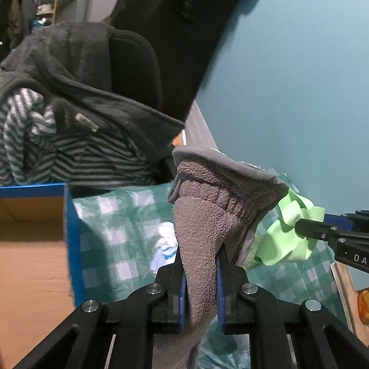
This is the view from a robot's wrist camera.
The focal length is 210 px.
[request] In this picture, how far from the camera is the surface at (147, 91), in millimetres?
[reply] 467
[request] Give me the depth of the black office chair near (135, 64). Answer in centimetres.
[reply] 42.9
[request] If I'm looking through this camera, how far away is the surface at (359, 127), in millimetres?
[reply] 348
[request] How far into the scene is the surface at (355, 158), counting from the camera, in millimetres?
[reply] 370
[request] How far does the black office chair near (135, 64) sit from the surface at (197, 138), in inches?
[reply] 28.7
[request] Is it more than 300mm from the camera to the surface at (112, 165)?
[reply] yes
